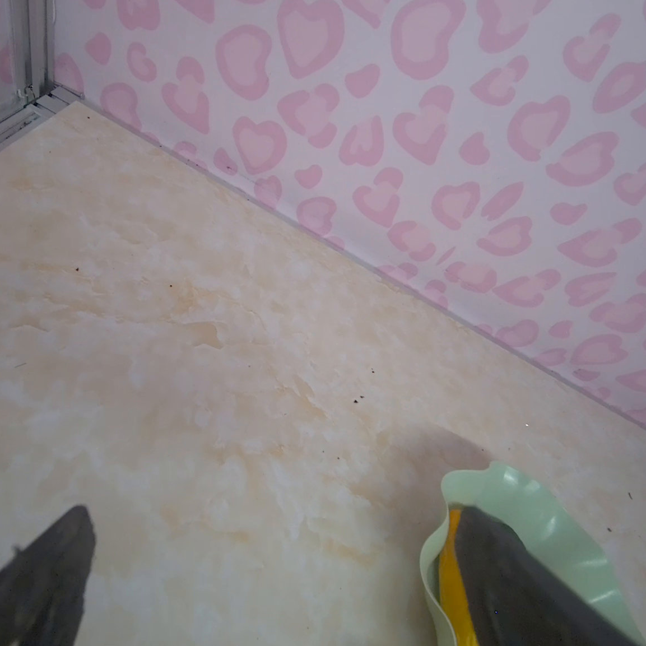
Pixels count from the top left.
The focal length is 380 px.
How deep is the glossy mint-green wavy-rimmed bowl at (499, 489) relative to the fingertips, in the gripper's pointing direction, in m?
0.187 m
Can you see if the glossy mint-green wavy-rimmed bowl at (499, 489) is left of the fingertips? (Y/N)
N
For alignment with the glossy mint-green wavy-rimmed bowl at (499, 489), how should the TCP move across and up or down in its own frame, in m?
0.221 m to the right, then 0.215 m down
